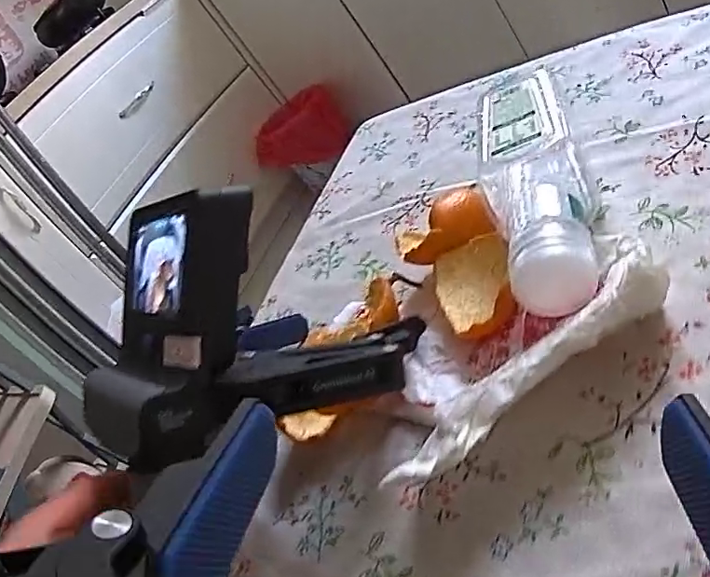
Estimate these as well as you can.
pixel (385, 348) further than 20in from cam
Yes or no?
No
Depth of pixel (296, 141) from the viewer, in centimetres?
Approximately 147.1cm
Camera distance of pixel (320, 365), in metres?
Approximately 0.244m
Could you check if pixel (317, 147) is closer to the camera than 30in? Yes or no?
No
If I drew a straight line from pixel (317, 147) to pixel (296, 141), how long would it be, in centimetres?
Approximately 5.9cm
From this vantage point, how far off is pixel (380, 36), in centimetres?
Approximately 139.7cm
